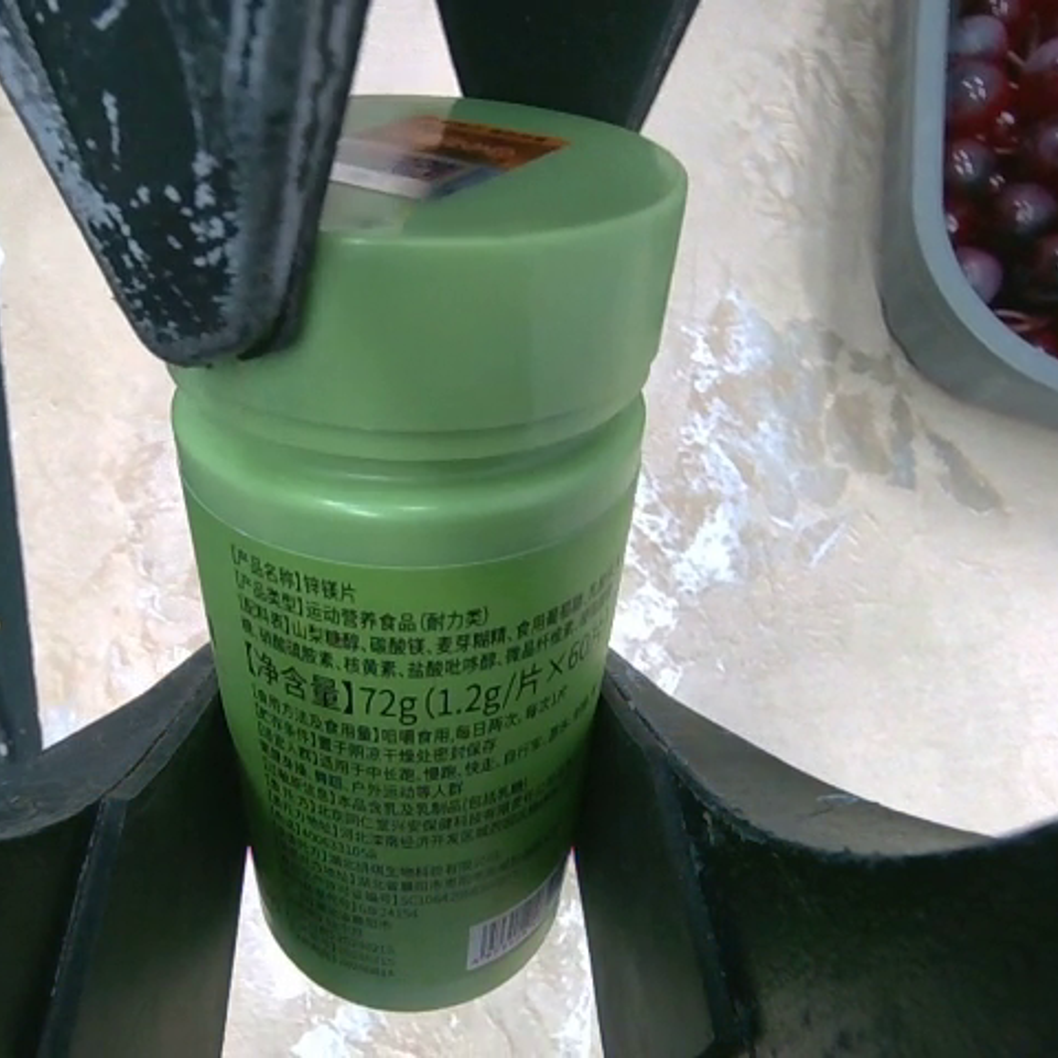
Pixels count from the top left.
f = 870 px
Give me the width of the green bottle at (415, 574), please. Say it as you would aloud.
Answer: forty-six millimetres
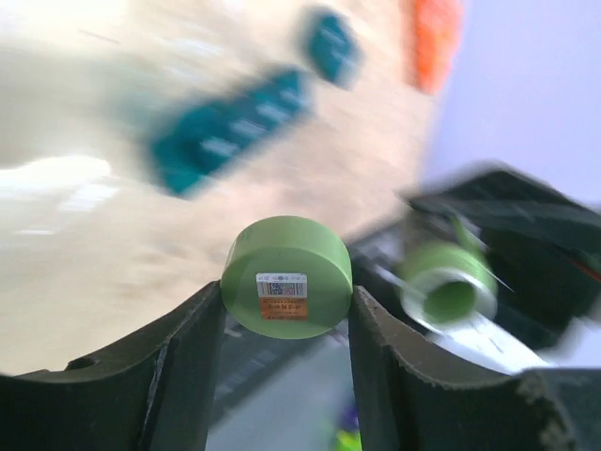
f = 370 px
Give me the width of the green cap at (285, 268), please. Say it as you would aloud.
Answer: forty-seven millimetres
